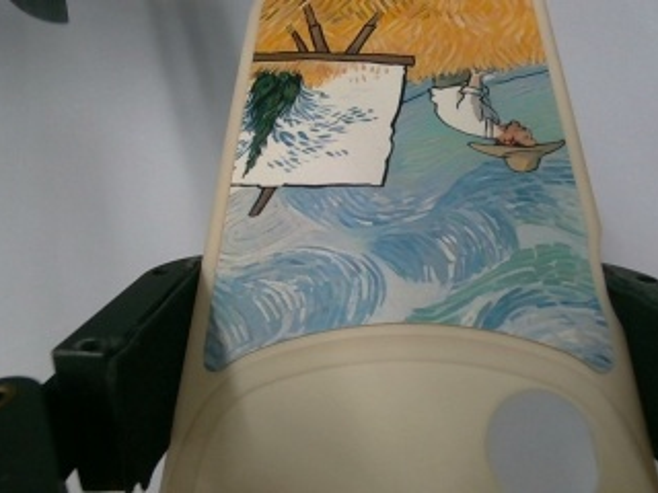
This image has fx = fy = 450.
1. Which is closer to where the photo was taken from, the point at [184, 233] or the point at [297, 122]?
point at [297, 122]
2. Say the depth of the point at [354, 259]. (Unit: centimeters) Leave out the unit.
7.6
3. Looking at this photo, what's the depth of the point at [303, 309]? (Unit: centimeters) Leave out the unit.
7.3
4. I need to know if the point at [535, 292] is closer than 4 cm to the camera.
No
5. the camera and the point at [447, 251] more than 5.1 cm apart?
Yes
